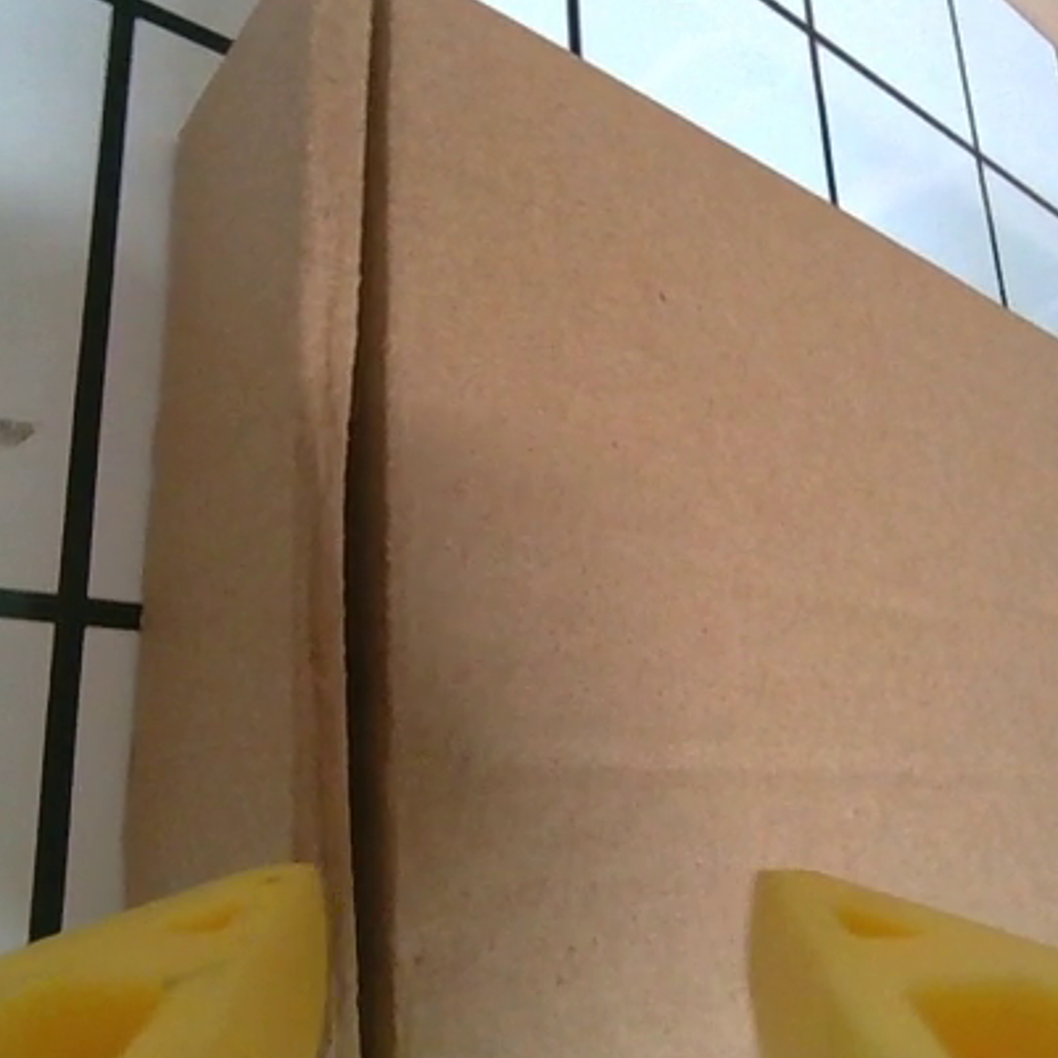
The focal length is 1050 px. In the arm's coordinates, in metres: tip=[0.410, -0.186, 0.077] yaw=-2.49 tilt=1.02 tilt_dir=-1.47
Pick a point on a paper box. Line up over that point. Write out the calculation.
Paper box: pixel (737, 536)
Going straight down, the gripper lands at: (389, 918)
Gap right in the image ≈ 0.061 m
Gap up in the image ≈ 0.058 m
Image right, in the arm's axes = (cos(yaw), sin(yaw)) = (cos(-2.49), sin(-2.49)) = (-0.795, -0.606)
Image up, in the arm's axes = (-sin(yaw), cos(yaw)) = (0.606, -0.795)
Move = gap right · image right + gap up · image up = 0.061 · (-0.795, -0.606) + 0.058 · (0.606, -0.795) = (-0.013, -0.083) m
Target = tip + move = (0.410, -0.186) + (-0.013, -0.083) = (0.397, -0.269) m
Length of the move = √((-0.013)² + (-0.083)²) = 0.084 m
Lined up to begin with (within 0.02 m)? 0.084 ≥ 0.02, so no
